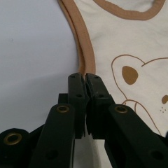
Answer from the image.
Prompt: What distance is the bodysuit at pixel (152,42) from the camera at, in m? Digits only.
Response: 0.204

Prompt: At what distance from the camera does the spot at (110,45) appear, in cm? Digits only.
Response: 17.4

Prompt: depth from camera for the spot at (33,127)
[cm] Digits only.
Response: 11.4

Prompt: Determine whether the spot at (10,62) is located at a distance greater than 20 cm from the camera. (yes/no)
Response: no

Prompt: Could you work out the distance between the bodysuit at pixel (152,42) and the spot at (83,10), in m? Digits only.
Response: 0.098

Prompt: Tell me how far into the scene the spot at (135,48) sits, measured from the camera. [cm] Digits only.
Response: 18.8

